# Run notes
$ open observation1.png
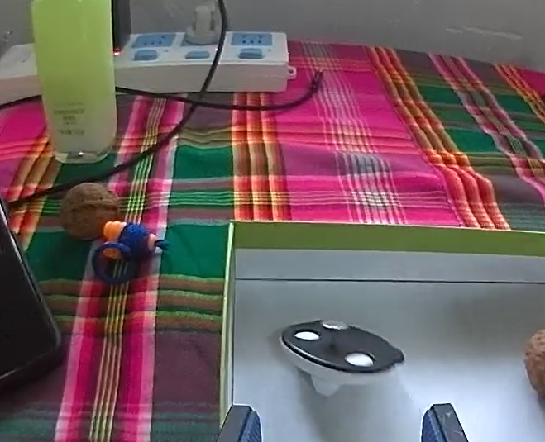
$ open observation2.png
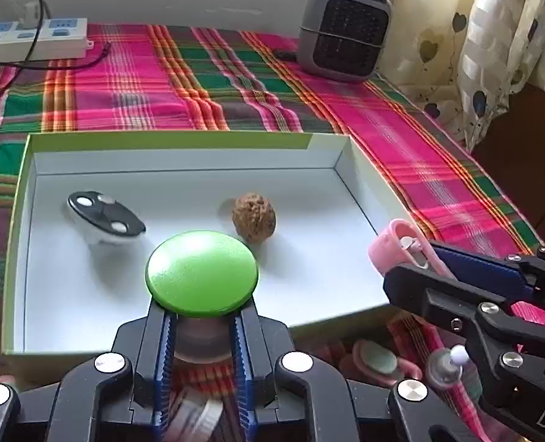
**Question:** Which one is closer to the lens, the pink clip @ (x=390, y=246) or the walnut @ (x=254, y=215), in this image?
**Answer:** pink clip

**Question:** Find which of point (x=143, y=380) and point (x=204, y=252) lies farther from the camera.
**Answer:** point (x=204, y=252)

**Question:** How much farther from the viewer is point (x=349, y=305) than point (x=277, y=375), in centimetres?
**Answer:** 14.6

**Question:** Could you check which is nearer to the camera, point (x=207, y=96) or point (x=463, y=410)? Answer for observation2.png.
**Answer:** point (x=463, y=410)

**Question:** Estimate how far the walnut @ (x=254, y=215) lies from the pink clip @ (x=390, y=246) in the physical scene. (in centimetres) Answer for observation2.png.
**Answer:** 9.1

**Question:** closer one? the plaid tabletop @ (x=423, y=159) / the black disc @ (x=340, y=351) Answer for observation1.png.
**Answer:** black disc

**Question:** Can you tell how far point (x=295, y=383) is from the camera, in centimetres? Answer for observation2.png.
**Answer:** 7.8

